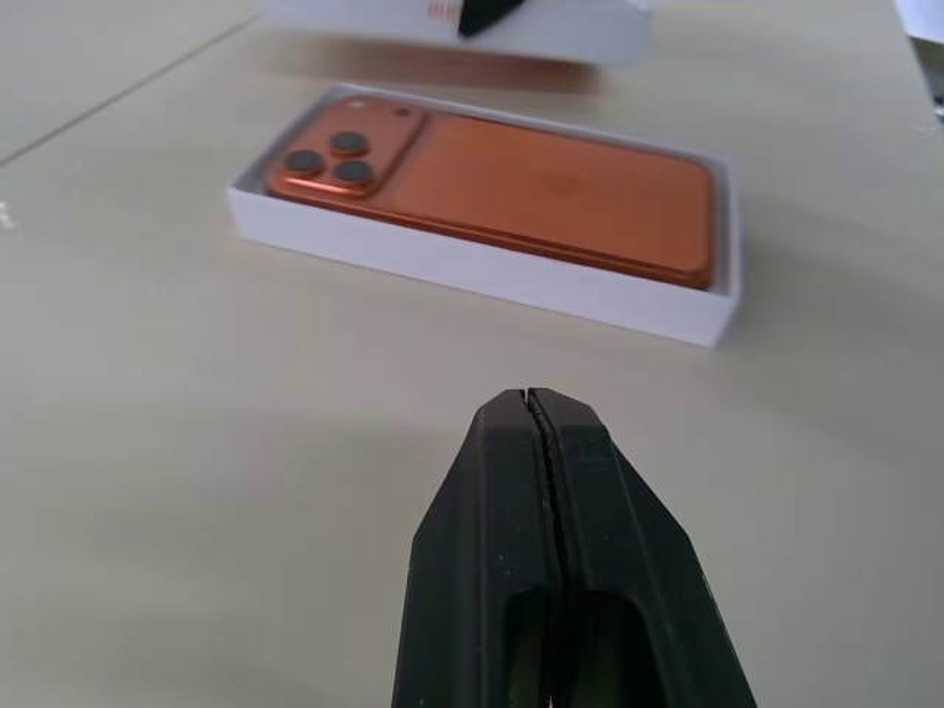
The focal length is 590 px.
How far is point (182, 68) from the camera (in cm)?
30.2
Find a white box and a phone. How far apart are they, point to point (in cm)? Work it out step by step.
White box: pixel (614, 298), depth ~ 19.0 cm
Phone: pixel (565, 198), depth ~ 20.7 cm
Difference across the image ~ 4.0 cm
Depth difference = 20.7 - 19.0 = 1.7 cm
Straight-line distance = sqrt(difference across the image**2 + depth difference**2) = sqrt(4.0**2 + 1.7**2) = 4.3 cm
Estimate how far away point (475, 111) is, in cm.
24.6
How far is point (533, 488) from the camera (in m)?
0.067
